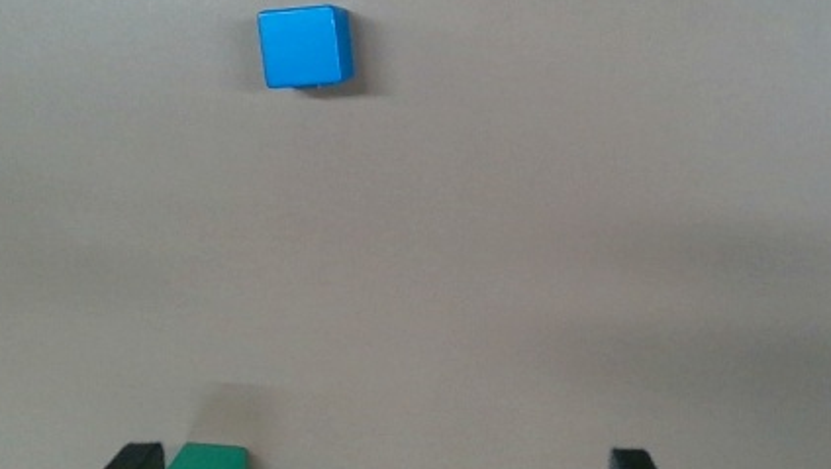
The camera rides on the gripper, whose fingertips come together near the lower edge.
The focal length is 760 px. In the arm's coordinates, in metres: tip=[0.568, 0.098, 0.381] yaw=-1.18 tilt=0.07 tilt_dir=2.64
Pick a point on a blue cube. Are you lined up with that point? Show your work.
Blue cube: pixel (308, 50)
Going straight down, the gripper lands at: (455, 188)
Offset right in the image ≈ -0.090 m
Offset up in the image ≈ 0.097 m
Image right, in the arm's axes = (cos(yaw), sin(yaw)) = (cos(-1.18), sin(-1.18)) = (0.381, -0.925)
Image up, in the arm's axes = (-sin(yaw), cos(yaw)) = (0.925, 0.381)
Move = offset right * image right + offset up * image up = -0.090 * (0.381, -0.925) + 0.097 * (0.925, 0.381) = (0.055, 0.120) m
New position = tip + move = (0.568, 0.098) + (0.055, 0.120) = (0.623, 0.218) m
Length of the move = sqrt(0.055^2 + 0.120^2) = 0.132 m
Lined up (within 0.02 m)? 0.132 >= 0.02, so no
